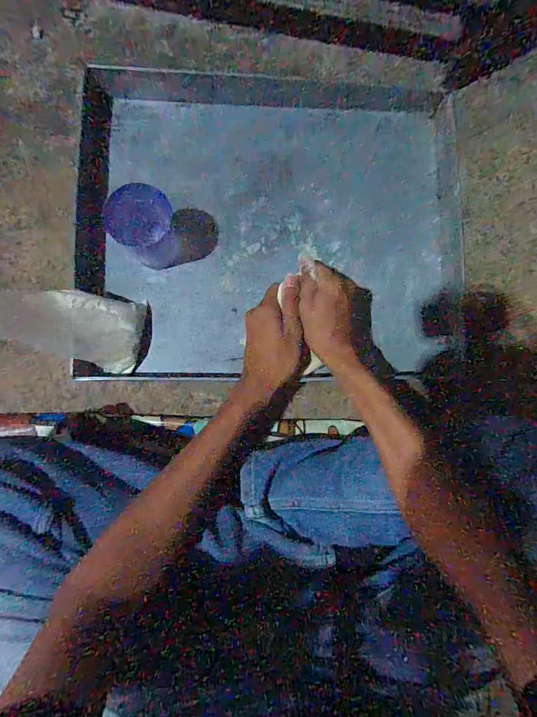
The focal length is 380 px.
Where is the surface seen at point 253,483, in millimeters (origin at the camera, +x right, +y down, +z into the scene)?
(-17, 142, 429)

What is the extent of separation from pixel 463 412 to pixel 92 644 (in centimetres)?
46.4

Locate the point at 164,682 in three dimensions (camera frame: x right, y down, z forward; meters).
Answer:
(-0.088, 0.273, 0.319)

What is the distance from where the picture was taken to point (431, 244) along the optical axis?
1.818 feet

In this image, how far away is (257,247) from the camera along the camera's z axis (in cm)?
53.6

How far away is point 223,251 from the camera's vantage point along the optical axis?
1.755 ft

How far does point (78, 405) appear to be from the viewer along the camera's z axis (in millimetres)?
490

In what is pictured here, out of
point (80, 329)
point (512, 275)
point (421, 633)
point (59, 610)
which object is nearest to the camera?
point (59, 610)

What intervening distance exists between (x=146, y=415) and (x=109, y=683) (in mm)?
270

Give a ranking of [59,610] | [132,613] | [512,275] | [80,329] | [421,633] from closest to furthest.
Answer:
[59,610], [132,613], [421,633], [80,329], [512,275]

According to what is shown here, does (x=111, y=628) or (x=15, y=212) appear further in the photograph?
(x=15, y=212)

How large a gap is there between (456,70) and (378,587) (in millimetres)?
665

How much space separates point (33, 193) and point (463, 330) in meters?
0.630

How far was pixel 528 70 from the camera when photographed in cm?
51.2

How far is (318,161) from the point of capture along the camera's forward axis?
0.569 metres

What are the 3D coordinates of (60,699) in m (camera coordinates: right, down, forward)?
(-0.147, 0.240, 0.266)

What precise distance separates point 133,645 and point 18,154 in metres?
0.588

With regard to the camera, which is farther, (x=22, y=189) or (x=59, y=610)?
(x=22, y=189)

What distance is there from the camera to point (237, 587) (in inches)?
15.11

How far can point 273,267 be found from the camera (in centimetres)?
54.1

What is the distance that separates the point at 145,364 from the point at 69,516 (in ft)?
0.710

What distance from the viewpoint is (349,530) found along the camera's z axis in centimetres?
42.4

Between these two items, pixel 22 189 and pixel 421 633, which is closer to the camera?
pixel 421 633
